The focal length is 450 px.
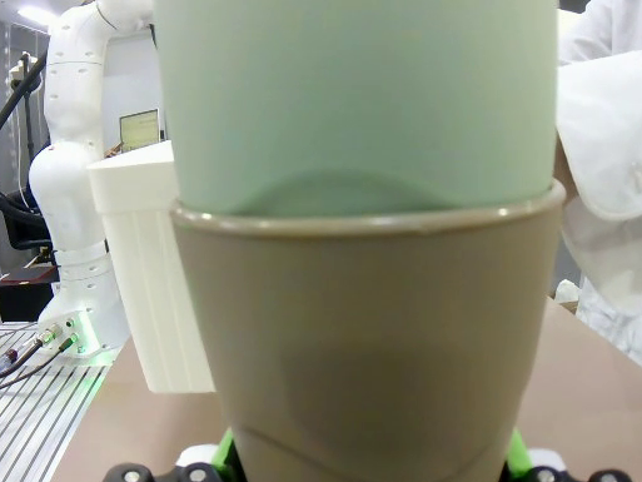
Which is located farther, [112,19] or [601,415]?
[112,19]

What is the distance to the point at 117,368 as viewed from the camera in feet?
1.582

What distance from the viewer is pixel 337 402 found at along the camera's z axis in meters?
0.067

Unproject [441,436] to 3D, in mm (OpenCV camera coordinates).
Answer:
(20, 33, 70)

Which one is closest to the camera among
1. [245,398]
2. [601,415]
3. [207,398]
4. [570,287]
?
[245,398]

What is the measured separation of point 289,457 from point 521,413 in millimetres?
367

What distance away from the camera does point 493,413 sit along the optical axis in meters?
0.074

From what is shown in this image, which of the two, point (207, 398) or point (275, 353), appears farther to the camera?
point (207, 398)

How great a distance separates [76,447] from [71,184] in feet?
1.627

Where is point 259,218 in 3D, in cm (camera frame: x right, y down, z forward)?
(-0.9, -0.3, 6.2)

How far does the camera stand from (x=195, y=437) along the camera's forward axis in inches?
14.31

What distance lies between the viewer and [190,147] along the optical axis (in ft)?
0.212

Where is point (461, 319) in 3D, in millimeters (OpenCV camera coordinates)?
(20, 11, 62)

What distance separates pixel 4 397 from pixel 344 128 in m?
0.850

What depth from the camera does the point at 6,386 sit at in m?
0.655

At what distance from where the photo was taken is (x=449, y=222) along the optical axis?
0.186ft

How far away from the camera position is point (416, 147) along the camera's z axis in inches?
2.18

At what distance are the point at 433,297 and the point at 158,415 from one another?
0.413 metres

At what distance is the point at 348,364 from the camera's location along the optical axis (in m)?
0.064

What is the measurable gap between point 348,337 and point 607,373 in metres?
0.476

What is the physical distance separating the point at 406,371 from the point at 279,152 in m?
0.036

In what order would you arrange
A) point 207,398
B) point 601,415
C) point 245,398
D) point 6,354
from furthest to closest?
point 6,354 → point 207,398 → point 601,415 → point 245,398

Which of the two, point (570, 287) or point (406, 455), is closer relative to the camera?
point (406, 455)
